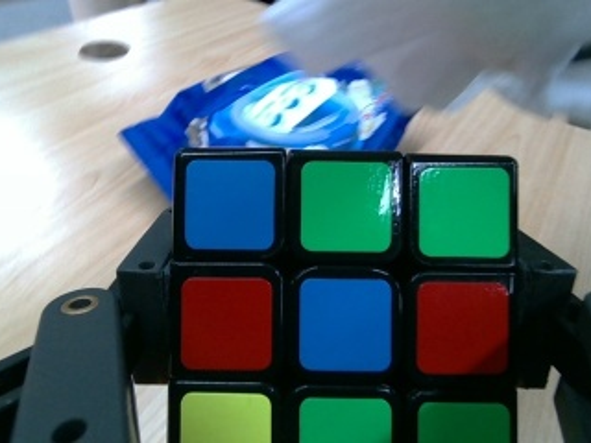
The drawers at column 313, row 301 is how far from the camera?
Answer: I can't tell, because I don't see any drawers.
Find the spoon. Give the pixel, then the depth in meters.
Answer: There isn't a spoon in this view.
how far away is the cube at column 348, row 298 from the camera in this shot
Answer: around 0.073 meters
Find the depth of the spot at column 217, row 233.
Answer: around 0.075 meters
